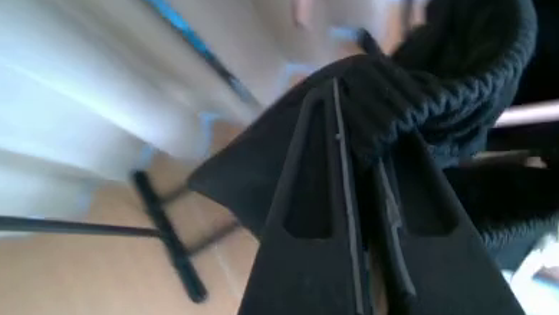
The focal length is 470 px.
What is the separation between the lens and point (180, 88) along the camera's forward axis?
1181 millimetres

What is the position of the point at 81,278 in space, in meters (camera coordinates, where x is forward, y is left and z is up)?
(1.446, 0.573, -0.348)

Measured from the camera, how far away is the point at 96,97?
3.230 ft

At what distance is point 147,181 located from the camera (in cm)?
142.8

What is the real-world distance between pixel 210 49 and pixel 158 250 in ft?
2.140

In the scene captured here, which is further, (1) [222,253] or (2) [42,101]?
(1) [222,253]

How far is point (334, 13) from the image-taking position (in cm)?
128.1

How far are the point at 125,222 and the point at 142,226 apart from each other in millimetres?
57

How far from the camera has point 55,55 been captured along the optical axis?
847 mm

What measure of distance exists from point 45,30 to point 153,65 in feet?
0.903

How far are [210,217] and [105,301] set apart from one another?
37.9 centimetres

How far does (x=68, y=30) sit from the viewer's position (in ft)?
2.727

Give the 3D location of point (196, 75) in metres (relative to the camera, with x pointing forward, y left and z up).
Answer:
(1.119, 0.195, 0.195)

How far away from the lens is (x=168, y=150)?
4.304 ft

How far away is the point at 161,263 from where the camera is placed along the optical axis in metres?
1.391

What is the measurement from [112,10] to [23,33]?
0.142 meters

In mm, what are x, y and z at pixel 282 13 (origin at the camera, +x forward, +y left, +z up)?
(1099, -7, 342)

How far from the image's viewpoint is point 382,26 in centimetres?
134.2

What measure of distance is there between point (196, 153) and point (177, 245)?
0.266 meters
